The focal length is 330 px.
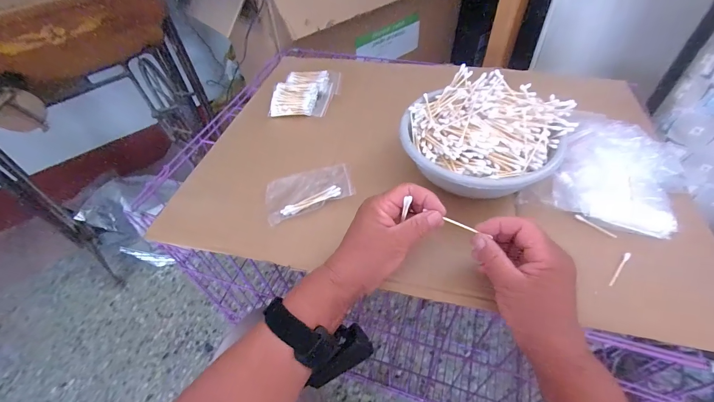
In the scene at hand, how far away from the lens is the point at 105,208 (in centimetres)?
101.7

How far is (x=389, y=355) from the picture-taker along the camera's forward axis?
836 mm

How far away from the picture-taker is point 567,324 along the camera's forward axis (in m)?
0.261

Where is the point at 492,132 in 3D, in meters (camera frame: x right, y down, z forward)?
(0.160, -0.081, 0.385)

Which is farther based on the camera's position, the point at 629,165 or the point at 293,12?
the point at 293,12

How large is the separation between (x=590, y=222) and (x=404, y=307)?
621mm

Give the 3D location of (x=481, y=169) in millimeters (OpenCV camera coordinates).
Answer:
(142, -36, 372)

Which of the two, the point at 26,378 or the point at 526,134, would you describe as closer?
the point at 526,134

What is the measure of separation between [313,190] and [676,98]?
26.10 inches

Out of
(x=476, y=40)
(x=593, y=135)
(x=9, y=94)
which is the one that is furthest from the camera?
(x=476, y=40)

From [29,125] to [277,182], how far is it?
2.492 ft

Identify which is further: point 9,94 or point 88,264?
point 88,264

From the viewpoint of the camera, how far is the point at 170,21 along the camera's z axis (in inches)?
32.64

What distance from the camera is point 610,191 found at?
1.219ft

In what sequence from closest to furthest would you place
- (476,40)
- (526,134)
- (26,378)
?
1. (526,134)
2. (26,378)
3. (476,40)

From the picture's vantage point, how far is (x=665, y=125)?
1.977ft

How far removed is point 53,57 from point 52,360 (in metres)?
0.757

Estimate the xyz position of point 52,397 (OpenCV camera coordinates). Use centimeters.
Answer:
(-74.5, 47.9, 79.7)

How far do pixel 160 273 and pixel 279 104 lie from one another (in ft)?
2.583

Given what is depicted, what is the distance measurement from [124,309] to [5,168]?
1.636ft

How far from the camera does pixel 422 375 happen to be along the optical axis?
80.2cm

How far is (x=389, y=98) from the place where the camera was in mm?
693

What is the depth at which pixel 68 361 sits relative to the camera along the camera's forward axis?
0.848m
